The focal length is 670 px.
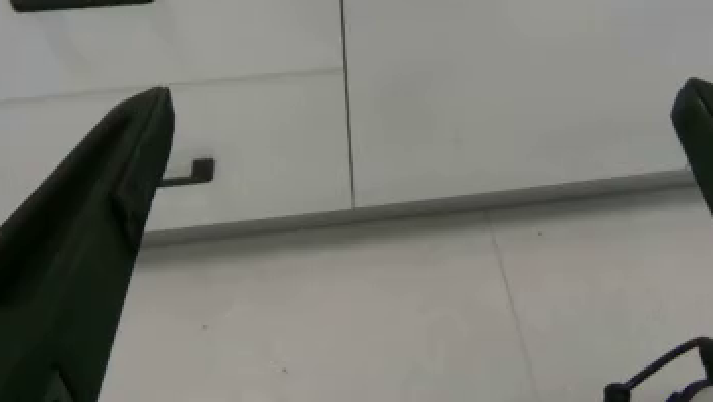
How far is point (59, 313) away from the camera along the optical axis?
3.29 inches

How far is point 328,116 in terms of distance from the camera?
0.626m

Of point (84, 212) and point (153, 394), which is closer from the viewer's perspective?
point (84, 212)

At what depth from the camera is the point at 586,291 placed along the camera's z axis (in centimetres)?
79.7

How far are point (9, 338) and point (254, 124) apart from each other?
0.556 m

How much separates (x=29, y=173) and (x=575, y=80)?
53.9 centimetres

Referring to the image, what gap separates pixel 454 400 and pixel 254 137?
0.356 metres

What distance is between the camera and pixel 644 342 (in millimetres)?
759

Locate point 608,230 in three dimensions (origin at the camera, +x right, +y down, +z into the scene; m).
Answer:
(0.322, 0.037, 0.841)

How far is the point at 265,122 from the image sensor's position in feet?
2.053

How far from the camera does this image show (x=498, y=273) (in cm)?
81.5

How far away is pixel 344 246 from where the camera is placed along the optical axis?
842mm

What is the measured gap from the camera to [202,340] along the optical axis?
779 mm

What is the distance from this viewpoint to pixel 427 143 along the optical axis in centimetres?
67.2

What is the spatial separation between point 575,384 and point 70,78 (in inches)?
23.51

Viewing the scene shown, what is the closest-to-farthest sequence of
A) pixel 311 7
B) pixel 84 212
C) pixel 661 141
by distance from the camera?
pixel 84 212 → pixel 311 7 → pixel 661 141

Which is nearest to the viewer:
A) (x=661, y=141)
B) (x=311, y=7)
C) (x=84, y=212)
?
(x=84, y=212)

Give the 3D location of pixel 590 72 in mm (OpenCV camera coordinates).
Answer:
(223, -123, 617)

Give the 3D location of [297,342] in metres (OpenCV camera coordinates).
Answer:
(-0.067, 0.160, 0.774)

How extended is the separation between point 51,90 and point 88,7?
0.125 m

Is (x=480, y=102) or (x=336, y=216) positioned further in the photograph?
(x=336, y=216)

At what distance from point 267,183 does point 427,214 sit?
24.8cm
